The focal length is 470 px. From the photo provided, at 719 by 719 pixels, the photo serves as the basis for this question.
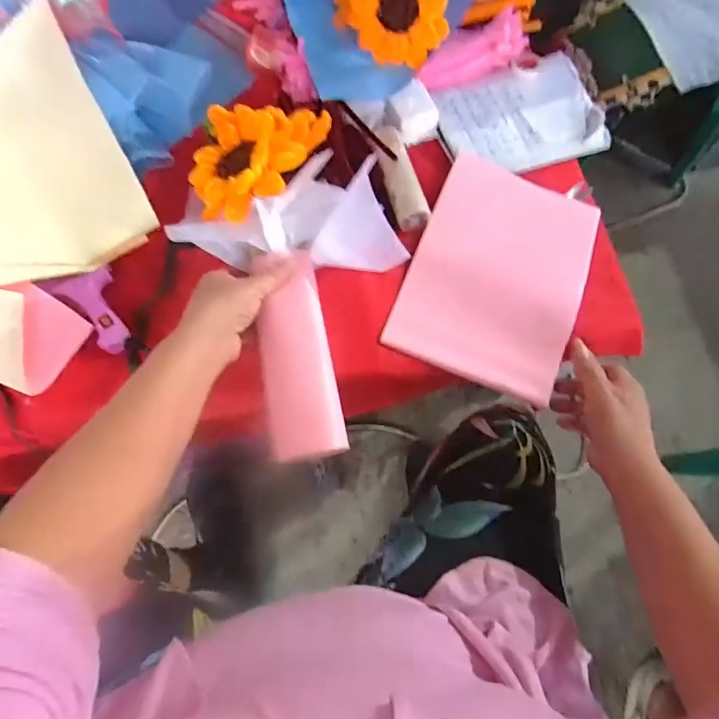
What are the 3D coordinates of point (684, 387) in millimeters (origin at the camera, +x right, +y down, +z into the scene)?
(776, 66, 1119)

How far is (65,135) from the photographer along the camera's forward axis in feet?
1.58

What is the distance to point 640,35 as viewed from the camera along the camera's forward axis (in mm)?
672

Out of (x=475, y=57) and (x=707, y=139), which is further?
(x=707, y=139)

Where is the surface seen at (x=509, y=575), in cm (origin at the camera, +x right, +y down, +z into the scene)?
(12.4, 17.9, 38.9)

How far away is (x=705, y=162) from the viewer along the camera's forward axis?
111.1cm

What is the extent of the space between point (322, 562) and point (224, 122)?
702 mm

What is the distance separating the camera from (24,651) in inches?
8.32

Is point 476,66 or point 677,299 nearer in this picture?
point 476,66

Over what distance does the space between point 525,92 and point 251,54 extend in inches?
13.05

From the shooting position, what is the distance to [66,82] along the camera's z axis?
46.9 centimetres

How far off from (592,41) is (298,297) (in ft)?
2.10

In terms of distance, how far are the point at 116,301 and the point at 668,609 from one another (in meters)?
0.55

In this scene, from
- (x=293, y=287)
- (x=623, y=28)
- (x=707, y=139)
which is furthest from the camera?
(x=707, y=139)

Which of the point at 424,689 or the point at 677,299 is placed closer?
the point at 424,689

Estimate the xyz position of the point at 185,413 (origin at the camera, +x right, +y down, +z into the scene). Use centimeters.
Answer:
(-12.2, 3.8, 32.9)

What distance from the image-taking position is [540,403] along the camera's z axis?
47.1cm

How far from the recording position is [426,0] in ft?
1.62

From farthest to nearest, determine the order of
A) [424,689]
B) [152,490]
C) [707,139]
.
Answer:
[707,139] > [152,490] > [424,689]

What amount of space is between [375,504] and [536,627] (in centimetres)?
56.5

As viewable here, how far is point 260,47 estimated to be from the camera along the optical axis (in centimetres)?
55.4

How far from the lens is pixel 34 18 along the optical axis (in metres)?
0.46

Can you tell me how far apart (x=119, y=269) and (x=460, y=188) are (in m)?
0.39
